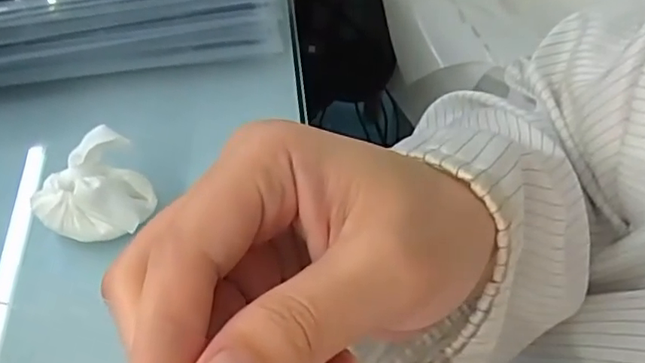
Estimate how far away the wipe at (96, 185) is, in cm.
31.7
